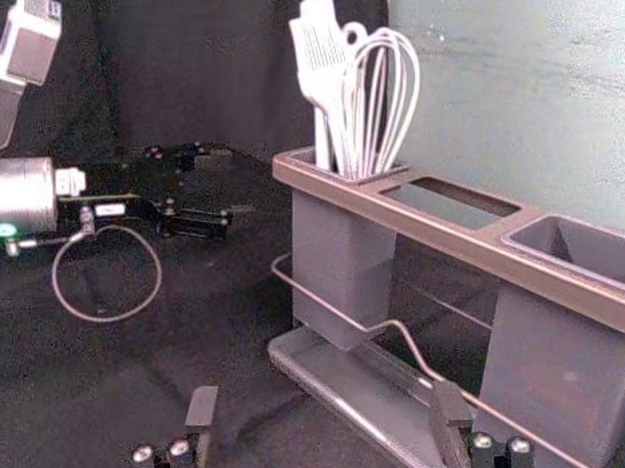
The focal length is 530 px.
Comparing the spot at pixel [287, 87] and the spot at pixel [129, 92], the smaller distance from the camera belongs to the spot at pixel [129, 92].
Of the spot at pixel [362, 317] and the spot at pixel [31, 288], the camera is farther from the spot at pixel [31, 288].
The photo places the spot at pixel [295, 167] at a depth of 324 mm.
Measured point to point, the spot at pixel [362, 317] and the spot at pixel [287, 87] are 660 mm apart.
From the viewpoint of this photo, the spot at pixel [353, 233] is 316 mm away.
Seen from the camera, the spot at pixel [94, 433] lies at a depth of 344 mm.
